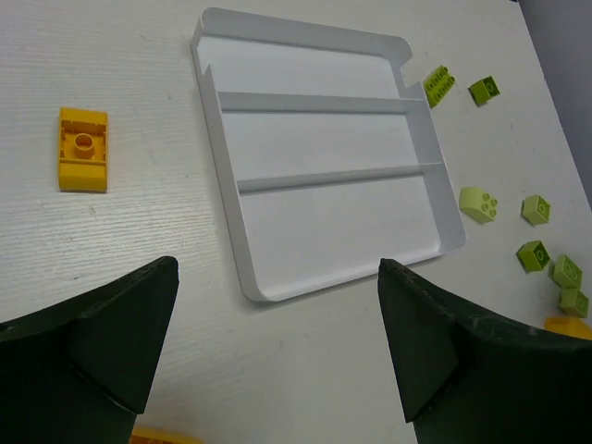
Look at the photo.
If a vertical line through the gripper splits the frame and I delete the piece holding the orange lego @ (83, 134), is it the right or left piece that gets deleted?
(A) left
(B) right
(A)
Should the gripper head left in the camera's view if it wants to get sideways closer to the orange lego @ (83, 134)?
(A) no
(B) yes
(B)
